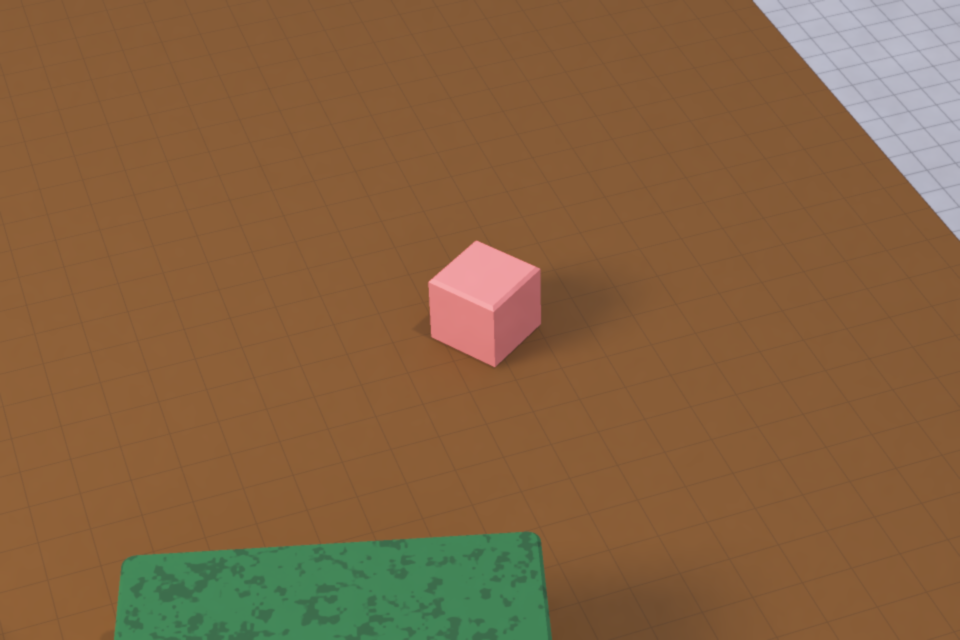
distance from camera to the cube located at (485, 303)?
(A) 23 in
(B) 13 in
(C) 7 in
(A) 23 in
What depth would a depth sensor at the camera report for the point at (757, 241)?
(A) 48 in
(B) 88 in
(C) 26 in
(C) 26 in
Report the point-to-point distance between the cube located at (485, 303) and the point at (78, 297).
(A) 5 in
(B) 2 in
(A) 5 in
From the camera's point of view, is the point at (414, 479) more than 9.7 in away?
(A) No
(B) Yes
(B) Yes
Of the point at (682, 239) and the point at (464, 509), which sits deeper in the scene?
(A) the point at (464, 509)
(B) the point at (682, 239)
(B) the point at (682, 239)
